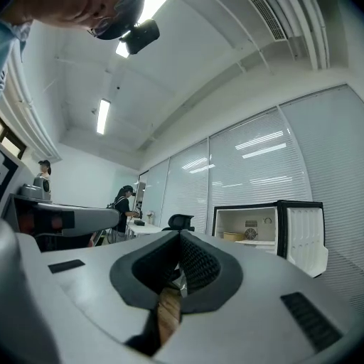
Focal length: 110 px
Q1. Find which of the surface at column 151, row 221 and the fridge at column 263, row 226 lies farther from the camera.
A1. The surface at column 151, row 221

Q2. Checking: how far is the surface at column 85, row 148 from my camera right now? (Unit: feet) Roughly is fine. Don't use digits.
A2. Eight feet

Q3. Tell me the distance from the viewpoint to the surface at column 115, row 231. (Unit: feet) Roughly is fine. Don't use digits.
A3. Five feet

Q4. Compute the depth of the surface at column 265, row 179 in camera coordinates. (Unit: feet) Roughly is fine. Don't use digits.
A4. Three feet

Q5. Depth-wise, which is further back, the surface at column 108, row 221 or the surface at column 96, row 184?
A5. The surface at column 96, row 184

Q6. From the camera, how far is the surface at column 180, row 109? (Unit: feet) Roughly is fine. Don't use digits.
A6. Seven feet

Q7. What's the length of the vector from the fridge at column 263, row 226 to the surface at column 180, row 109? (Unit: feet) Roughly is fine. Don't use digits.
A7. Nine feet

